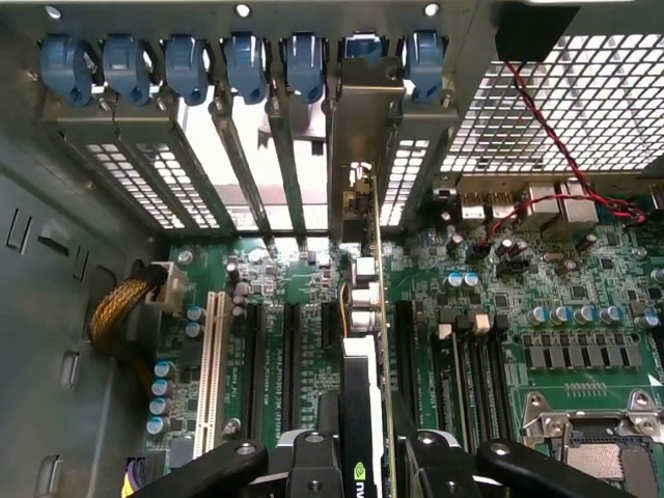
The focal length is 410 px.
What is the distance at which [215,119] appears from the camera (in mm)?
147

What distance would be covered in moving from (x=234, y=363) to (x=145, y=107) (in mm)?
136

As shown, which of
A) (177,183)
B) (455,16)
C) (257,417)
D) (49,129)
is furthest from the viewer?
(257,417)

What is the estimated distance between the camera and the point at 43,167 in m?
0.148

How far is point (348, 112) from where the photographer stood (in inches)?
5.65

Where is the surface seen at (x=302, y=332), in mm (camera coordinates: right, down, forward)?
(-16, 44, 227)

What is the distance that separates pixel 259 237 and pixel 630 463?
0.228 m

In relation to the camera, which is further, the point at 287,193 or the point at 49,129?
the point at 287,193

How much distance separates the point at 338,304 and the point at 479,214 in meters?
0.096

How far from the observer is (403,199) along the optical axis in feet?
0.674

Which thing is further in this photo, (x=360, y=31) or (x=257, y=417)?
(x=257, y=417)

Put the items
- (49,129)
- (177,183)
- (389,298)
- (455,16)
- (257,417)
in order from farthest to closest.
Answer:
(389,298), (257,417), (177,183), (49,129), (455,16)

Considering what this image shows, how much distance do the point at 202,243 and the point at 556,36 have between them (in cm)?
19.9

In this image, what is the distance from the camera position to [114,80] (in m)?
0.135

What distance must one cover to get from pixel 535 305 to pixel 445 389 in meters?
0.073

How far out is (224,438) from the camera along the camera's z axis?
0.675ft

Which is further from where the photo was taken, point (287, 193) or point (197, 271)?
point (197, 271)

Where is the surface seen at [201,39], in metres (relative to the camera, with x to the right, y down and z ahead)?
(-0.043, -0.071, 0.135)

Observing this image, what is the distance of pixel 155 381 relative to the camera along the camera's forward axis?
212 millimetres

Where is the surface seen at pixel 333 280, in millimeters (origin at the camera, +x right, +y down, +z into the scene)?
(1, 16, 237)

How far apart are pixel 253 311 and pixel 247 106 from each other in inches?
4.57

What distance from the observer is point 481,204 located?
0.774 ft

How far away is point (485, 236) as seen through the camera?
0.244 m
